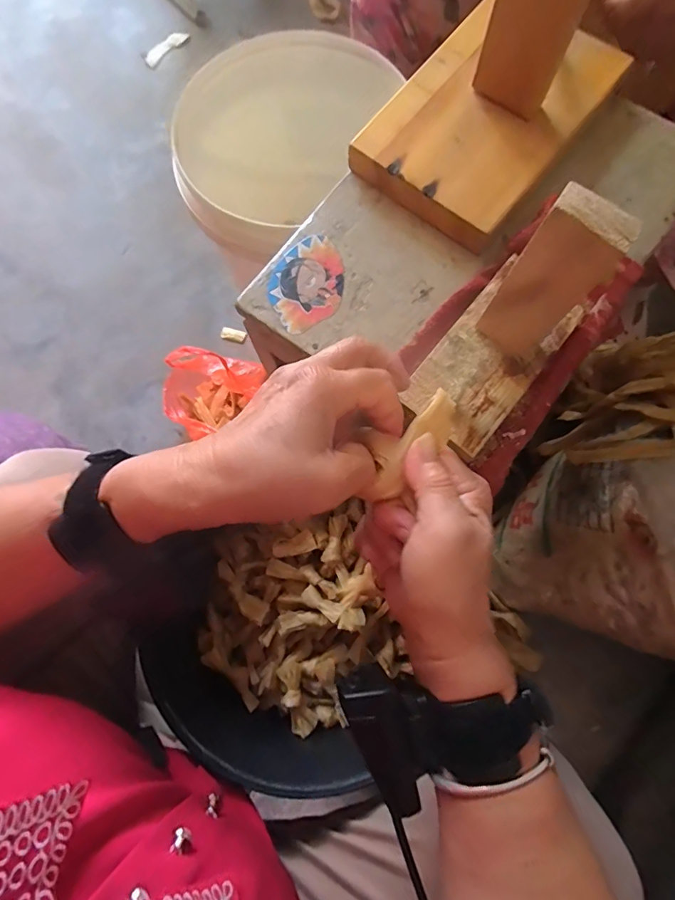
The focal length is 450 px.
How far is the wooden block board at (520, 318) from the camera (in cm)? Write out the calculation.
Endpoints: (624, 212), (450, 439)
Actual span ≈ 17.1 cm
Apparent span = √((624 - 450)² + (439 - 212)²) = 286 px
Distance from the camera = focal length × actual span / apparent span = 450 × 17.1 / 286 = 26.9 cm
